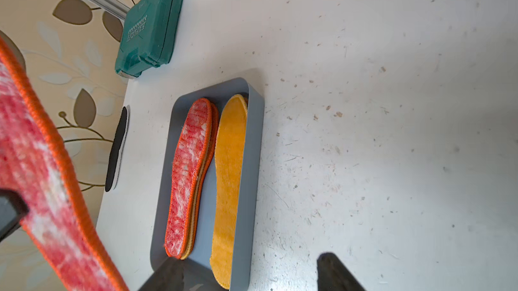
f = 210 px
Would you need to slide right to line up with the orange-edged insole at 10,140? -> No.
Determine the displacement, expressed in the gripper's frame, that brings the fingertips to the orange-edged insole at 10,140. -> Left 14.4 cm / up 3.4 cm / forward 5.4 cm.
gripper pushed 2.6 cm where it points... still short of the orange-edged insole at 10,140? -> Yes.
